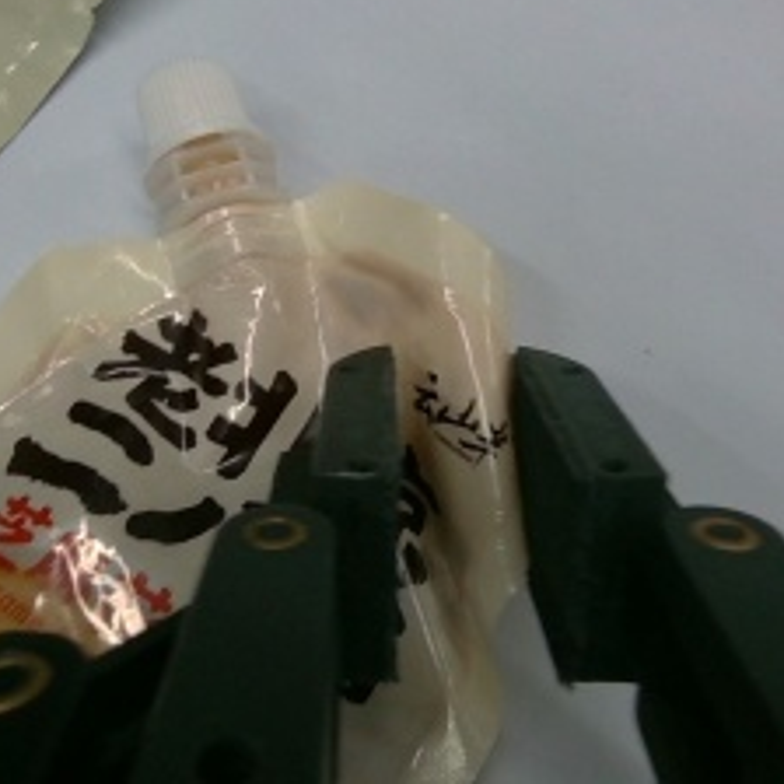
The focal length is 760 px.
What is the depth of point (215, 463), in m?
0.09
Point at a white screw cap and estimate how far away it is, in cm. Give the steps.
Location: (190, 99)
Opposite edges: (144, 122), (235, 93)
Apparent span = √((235 - 144)² + (122 - 93)²) = 96 px
Actual span ≈ 1.7 cm
Depth = focal length × actual span / apparent span = 760 × 1.7 / 96 = 13.5 cm
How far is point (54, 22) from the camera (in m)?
0.14
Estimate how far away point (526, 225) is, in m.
0.14
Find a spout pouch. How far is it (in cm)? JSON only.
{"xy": [96, 432], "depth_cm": 8.8}
